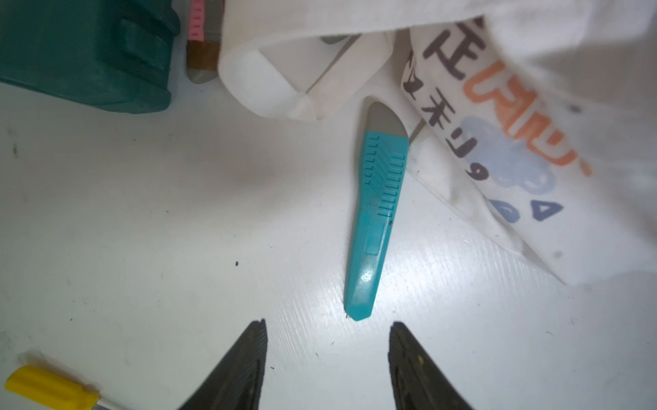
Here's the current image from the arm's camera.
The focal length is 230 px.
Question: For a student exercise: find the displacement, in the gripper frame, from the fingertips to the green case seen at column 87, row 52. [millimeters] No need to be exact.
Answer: Looks like 125 mm to the left, 101 mm up and 78 mm forward.

